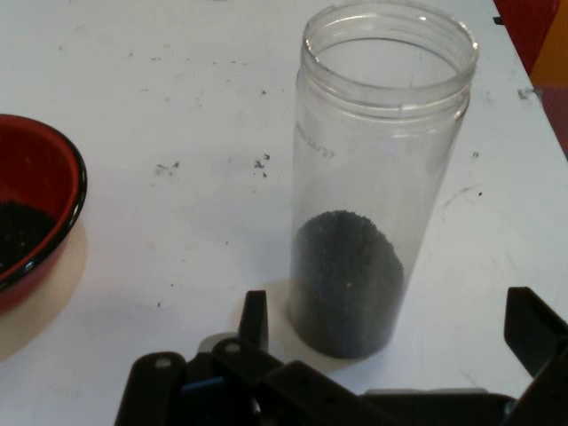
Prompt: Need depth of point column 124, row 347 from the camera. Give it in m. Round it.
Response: 0.30m

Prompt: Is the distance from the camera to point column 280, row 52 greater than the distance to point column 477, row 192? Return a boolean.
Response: true

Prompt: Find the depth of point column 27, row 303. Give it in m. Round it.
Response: 0.32m

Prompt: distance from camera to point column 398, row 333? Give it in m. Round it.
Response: 0.31m

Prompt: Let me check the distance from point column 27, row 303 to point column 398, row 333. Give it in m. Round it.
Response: 0.22m

